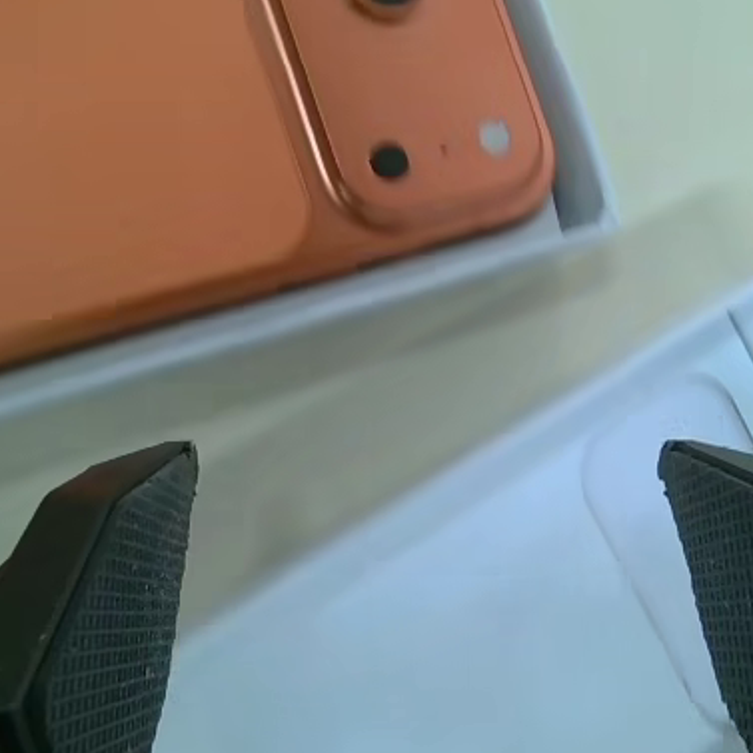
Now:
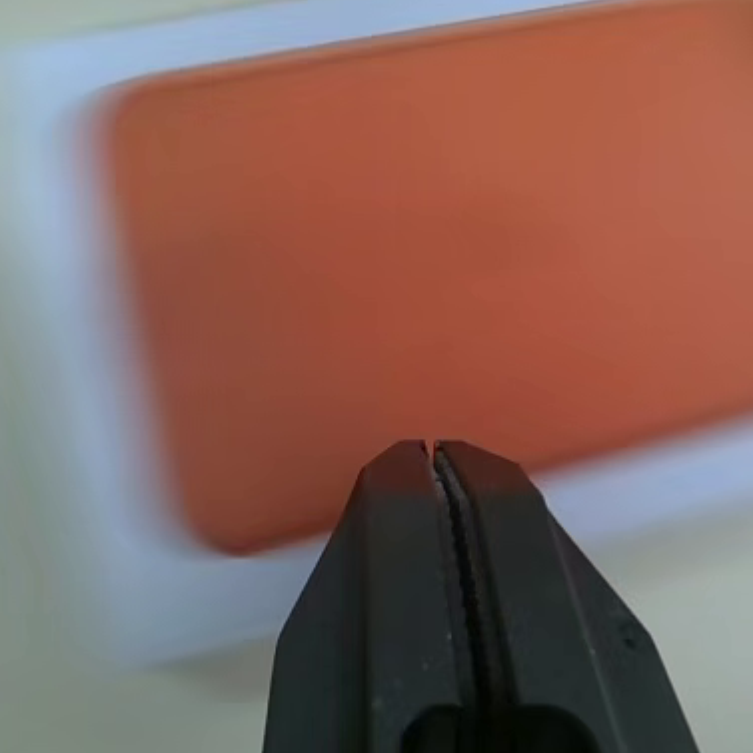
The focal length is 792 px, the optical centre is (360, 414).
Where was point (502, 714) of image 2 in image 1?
on the gripper
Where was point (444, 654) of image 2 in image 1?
on the gripper
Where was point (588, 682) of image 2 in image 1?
on the gripper
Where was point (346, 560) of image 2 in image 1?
on the gripper
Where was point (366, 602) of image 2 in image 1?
on the gripper
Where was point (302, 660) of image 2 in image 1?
on the gripper
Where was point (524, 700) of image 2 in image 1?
on the gripper
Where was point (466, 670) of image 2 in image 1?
on the gripper
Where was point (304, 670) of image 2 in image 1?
on the gripper
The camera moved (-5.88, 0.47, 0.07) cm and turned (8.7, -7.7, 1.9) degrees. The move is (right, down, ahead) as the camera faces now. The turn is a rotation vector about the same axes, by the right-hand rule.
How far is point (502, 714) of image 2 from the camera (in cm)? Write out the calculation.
Same point in image 1: it moves with the camera, so can't triangulate
Estimated depth ~ 5.9 cm
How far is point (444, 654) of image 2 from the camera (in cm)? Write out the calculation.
Same point in image 1: it moves with the camera, so can't triangulate
Estimated depth ~ 6.2 cm
